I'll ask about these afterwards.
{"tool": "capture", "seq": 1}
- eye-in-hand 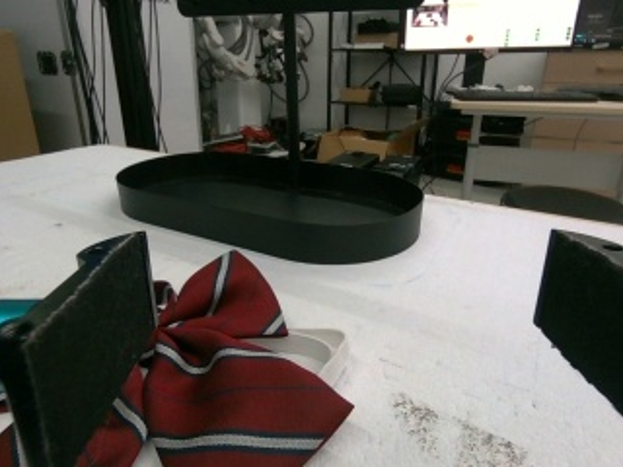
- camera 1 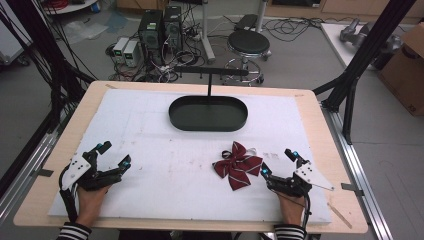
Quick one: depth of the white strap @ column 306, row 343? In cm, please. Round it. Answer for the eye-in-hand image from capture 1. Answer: approx. 20 centimetres
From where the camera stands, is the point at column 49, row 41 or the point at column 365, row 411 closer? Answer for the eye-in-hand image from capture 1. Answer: the point at column 365, row 411
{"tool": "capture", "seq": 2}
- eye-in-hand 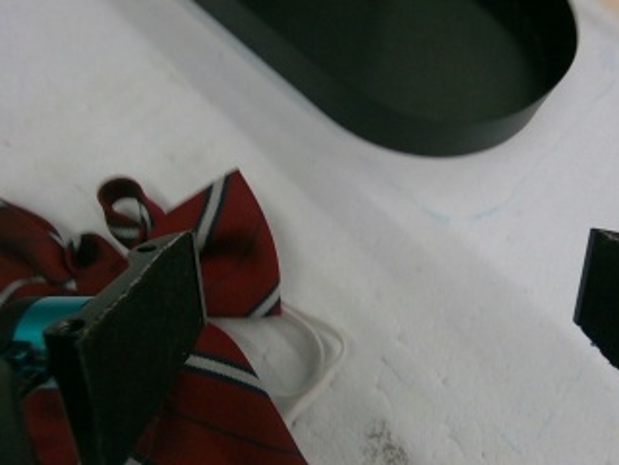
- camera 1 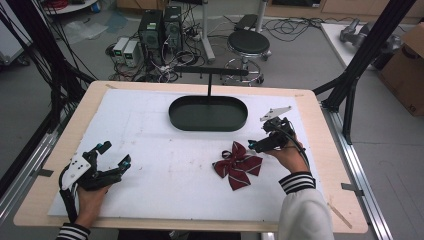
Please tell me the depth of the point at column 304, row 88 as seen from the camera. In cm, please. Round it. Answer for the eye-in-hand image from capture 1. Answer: approx. 342 centimetres
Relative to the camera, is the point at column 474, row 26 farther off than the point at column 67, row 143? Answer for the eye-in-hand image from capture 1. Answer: no
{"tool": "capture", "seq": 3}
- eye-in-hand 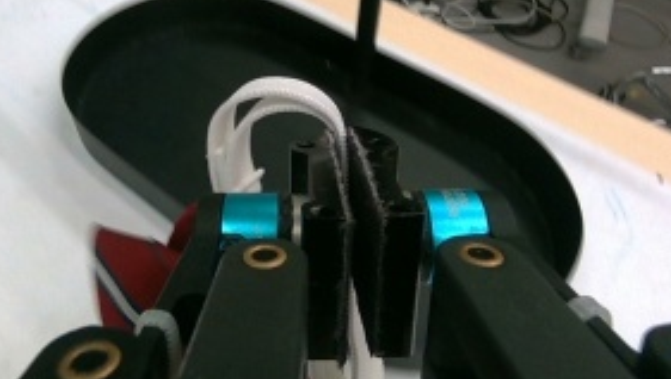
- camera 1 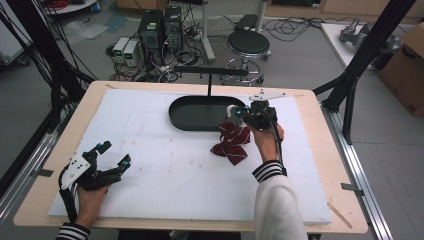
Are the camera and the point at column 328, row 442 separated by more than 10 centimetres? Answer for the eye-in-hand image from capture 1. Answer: yes
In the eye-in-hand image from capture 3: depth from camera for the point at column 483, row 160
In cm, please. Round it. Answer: approx. 30 centimetres
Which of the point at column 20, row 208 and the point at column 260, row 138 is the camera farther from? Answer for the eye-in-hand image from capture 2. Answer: the point at column 260, row 138
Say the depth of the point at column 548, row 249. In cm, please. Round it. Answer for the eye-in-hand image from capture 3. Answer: approx. 26 centimetres
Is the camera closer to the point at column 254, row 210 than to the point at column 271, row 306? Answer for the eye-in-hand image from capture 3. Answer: no
